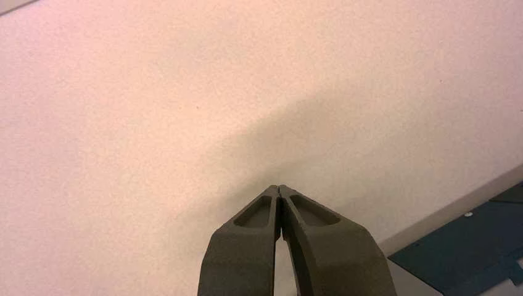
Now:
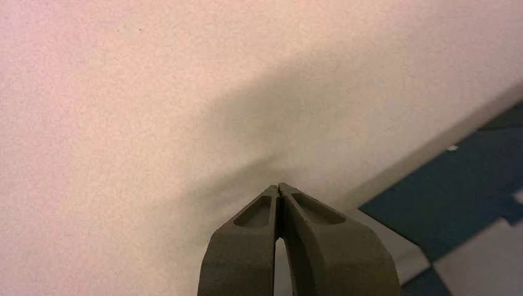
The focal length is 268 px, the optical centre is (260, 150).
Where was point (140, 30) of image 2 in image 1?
[204, 111]
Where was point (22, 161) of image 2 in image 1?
[107, 211]
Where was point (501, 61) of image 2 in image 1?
[489, 138]
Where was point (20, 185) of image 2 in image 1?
[104, 230]
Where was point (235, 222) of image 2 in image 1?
on the gripper
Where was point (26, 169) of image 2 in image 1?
[110, 218]
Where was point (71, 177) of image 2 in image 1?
[144, 225]
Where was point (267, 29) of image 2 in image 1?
[302, 112]
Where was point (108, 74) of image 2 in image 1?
[178, 144]
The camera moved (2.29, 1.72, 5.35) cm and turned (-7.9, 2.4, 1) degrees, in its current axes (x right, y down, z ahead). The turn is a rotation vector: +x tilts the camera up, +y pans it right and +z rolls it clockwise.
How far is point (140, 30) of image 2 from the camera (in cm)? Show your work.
Same point in image 1: (204, 111)
Lens distortion: small
With the camera's turn undone = (204, 111) rotated by (7.9, -2.4, -1) degrees = (189, 73)
Parallax in x = 189 − 140 = 49 px
Pixels from centre = 189 − 260 = -71 px
Depth = (focal length × move right − pixels from centre × move ahead) / parallax = (268 × 2.29 − (-71) × 5.35) / 49 = (613.72 − (-379.85)) / 49 = 993.57 / 49 = 20.3 cm
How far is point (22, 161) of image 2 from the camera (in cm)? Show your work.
Same point in image 1: (107, 211)
Lens distortion: small
With the camera's turn undone = (107, 211) rotated by (7.9, -2.4, -1) degrees = (96, 177)
Parallax in x = 96 − 22 = 74 px
Pixels from centre = 96 − 260 = -164 px
Depth = (focal length × move right − pixels from centre × move ahead) / parallax = (268 × 2.29 − (-164) × 5.35) / 74 = (613.72 − (-877.4)) / 74 = 1491.12 / 74 = 20.2 cm
